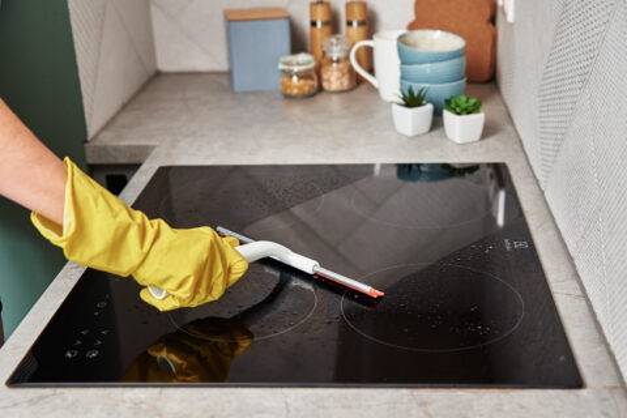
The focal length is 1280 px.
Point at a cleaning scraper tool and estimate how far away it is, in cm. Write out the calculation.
Pixel: (284, 257)
Edge pixels: (150, 286), (383, 294)
Span in the image = sqrt((383 - 150)**2 + (294 - 286)**2) = 233 px
True span ~ 26.7 cm
Distance = focal length * true span / span in the image = 1280 * 26.7 / 233 = 146.7 cm
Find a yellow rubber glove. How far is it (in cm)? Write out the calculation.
Pixel: (141, 244)
Edge pixels: (34, 213), (230, 284)
Span in the image = sqrt((230 - 34)**2 + (284 - 213)**2) = 208 px
True span ~ 22.5 cm
Distance = focal length * true span / span in the image = 1280 * 22.5 / 208 = 138.5 cm
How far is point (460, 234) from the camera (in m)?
1.540
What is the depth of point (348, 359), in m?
1.328
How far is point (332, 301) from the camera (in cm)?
142.0
